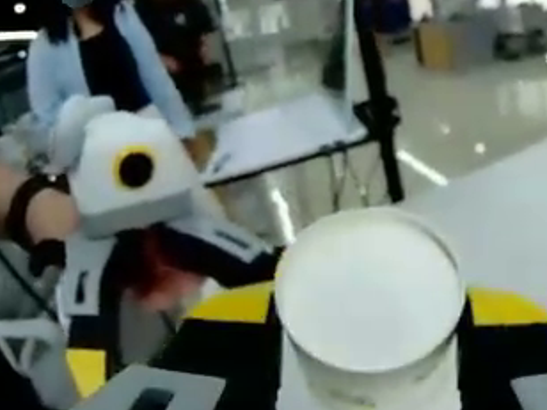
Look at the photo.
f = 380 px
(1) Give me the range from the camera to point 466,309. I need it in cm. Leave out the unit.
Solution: 10
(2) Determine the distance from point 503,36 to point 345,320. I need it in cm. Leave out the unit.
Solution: 522
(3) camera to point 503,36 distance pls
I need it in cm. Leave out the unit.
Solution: 384
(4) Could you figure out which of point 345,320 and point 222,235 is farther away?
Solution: point 222,235
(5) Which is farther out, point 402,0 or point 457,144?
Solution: point 402,0
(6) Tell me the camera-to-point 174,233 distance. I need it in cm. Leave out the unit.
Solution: 25
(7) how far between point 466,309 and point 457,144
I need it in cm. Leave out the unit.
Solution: 295
